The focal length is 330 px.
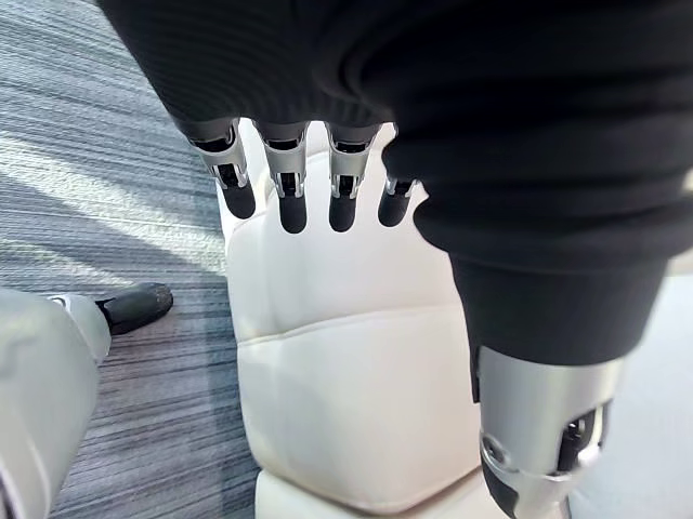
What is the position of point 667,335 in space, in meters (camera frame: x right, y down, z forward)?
(0.428, 0.092, 0.445)

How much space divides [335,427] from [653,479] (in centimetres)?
44.8

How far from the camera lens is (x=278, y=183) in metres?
0.156

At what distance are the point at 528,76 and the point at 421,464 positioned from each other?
0.335 meters

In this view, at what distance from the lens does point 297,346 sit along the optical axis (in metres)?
0.385

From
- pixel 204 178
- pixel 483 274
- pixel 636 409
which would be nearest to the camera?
pixel 483 274

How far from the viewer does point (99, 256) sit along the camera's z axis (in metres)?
0.523

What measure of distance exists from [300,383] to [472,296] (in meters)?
0.346

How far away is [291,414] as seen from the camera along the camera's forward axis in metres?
0.400

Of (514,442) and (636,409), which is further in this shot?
(636,409)

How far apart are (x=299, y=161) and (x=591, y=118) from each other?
12.1 cm

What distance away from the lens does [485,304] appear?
6.6cm

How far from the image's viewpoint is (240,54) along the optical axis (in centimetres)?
5.8

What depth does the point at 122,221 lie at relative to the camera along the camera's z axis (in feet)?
1.809

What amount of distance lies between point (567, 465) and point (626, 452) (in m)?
0.529

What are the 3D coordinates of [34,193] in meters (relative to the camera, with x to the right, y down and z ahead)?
(-0.490, -0.116, 0.496)

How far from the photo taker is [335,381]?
0.334m

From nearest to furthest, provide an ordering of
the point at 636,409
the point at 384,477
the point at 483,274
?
the point at 483,274, the point at 384,477, the point at 636,409

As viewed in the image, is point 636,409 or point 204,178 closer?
point 636,409

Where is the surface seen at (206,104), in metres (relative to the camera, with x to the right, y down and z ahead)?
(-0.034, -0.037, 0.075)

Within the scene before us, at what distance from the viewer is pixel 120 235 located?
1.788 feet

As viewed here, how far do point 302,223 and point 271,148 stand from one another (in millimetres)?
56
